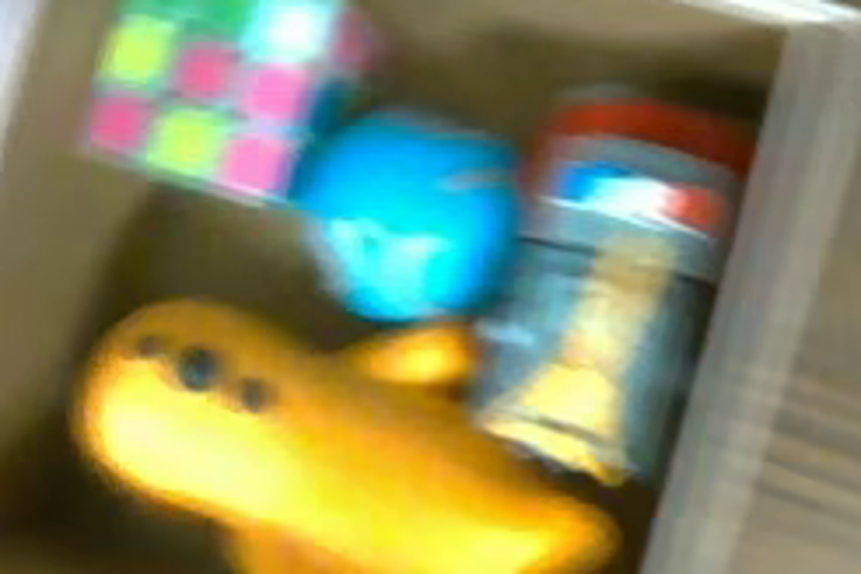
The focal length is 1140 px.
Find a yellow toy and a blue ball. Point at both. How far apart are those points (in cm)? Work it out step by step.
Yellow toy: at (372, 502), depth ≈ 28.4 cm
Blue ball: at (404, 187), depth ≈ 29.2 cm
Offset in the image plane ≈ 8.0 cm
Depth offset = 29.2 - 28.4 = 0.8 cm
Distance = sqrt(offset in the image plane^2 + depth offset^2) = sqrt(8.0^2 + 0.8^2) = 8.0 cm
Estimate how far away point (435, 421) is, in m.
0.30
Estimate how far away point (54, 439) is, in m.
0.33
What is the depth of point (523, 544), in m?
0.28
